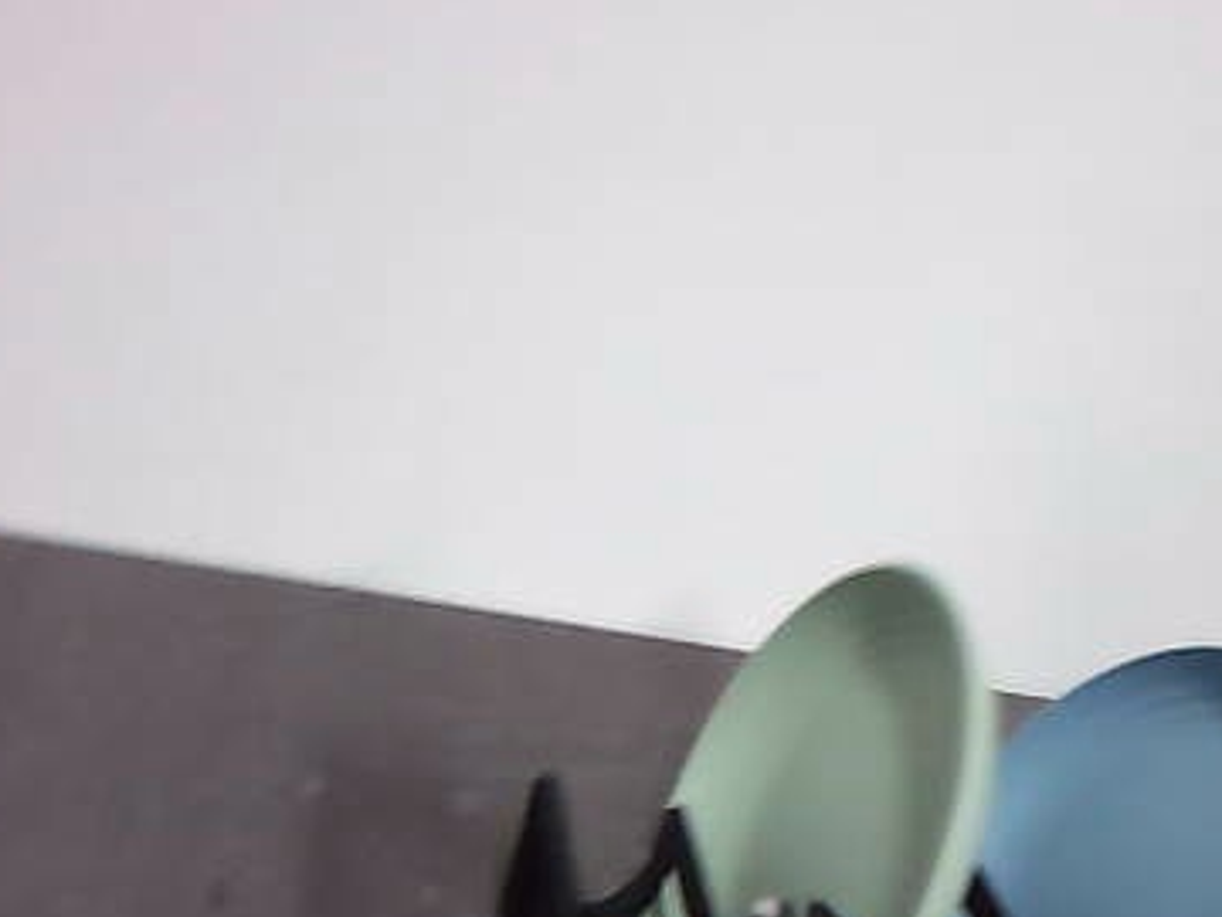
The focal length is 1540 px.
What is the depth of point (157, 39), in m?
0.708
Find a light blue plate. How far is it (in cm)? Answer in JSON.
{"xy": [1179, 813], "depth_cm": 59.3}
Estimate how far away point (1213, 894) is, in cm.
56.0
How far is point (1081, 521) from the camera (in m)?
0.914
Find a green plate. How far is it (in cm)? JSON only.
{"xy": [840, 769], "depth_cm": 53.8}
